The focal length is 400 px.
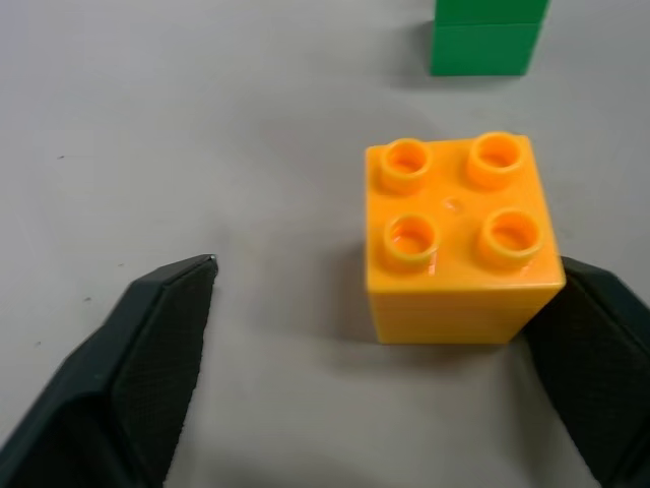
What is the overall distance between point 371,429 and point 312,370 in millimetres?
19

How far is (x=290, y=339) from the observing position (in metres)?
0.100

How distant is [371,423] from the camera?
89 millimetres

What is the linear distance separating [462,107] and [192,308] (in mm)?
103

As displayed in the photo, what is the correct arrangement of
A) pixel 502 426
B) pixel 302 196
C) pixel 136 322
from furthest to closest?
pixel 302 196 > pixel 502 426 > pixel 136 322

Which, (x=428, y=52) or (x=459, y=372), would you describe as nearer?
(x=459, y=372)

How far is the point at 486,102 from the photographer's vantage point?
0.420 ft

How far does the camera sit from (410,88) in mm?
135

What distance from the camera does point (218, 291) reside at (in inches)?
4.32

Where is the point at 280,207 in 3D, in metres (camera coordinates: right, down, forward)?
(-0.013, -0.011, 0.120)

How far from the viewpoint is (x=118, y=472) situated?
61 millimetres

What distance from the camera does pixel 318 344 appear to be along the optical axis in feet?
0.324

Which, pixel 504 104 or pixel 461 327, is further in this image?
pixel 504 104

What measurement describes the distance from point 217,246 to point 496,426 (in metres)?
0.084

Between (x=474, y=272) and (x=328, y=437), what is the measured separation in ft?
0.162

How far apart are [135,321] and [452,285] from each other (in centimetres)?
5.3

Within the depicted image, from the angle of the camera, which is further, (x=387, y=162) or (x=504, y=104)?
(x=504, y=104)

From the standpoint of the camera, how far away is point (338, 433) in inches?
3.50

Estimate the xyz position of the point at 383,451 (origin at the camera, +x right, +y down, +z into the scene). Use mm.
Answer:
(13, 45, 86)

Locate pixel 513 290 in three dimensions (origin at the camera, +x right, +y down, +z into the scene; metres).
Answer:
(0.032, 0.008, 0.069)

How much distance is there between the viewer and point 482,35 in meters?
0.118

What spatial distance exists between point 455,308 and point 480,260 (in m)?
0.012

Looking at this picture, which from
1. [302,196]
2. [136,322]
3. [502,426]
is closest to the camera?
[136,322]
